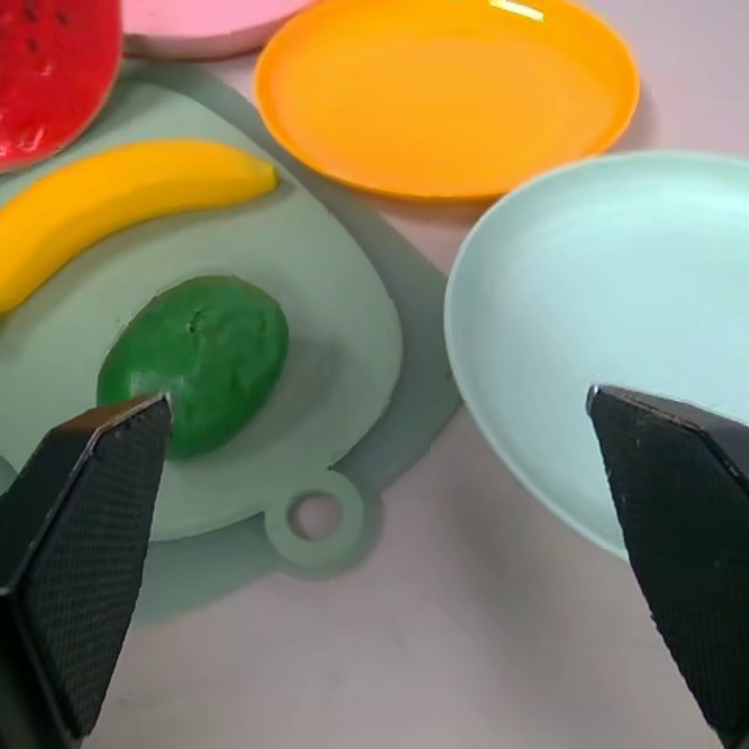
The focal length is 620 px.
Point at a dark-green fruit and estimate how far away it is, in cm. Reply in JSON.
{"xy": [208, 344], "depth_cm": 19.5}
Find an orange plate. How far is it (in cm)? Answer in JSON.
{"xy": [429, 100], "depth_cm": 33.5}
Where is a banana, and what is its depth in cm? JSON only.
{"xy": [117, 188], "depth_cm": 27.4}
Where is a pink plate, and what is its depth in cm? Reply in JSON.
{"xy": [194, 30], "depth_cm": 38.4}
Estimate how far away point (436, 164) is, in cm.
30.5
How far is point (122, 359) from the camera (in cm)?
19.6
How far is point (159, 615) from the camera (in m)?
0.200
